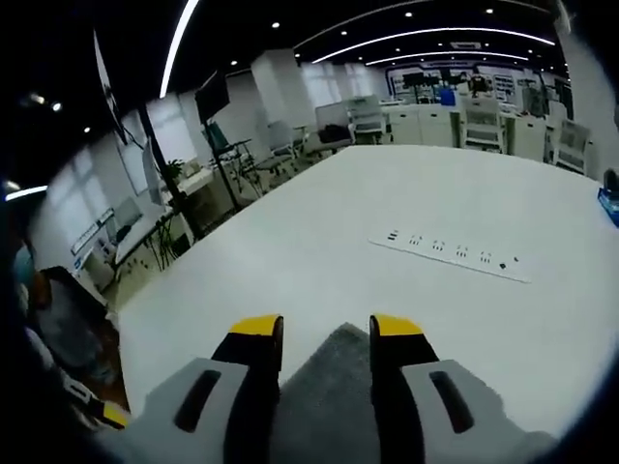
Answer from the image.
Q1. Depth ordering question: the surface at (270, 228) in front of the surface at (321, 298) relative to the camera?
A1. nope

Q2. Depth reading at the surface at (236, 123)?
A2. 397.0 centimetres

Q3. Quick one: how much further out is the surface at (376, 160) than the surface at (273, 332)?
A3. 61.7 centimetres

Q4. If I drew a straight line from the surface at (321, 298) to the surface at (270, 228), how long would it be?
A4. 26.5 centimetres

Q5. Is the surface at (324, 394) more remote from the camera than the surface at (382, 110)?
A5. nope

